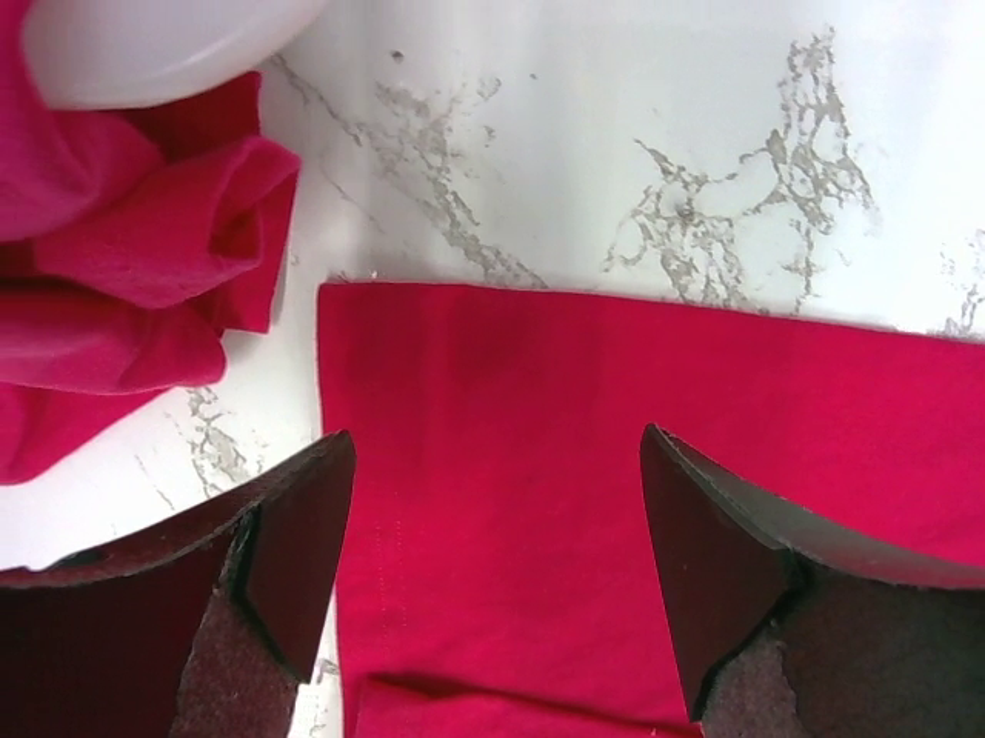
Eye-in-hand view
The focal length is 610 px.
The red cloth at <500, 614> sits 85 mm from the gripper's fingertips.
